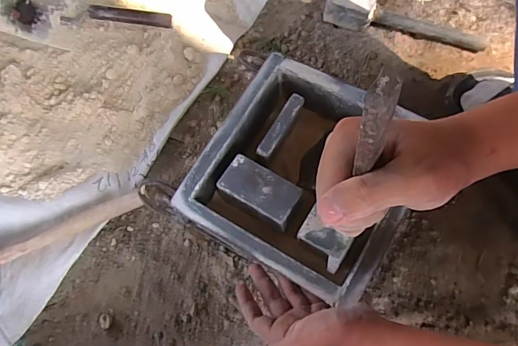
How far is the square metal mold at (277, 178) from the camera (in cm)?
52.7
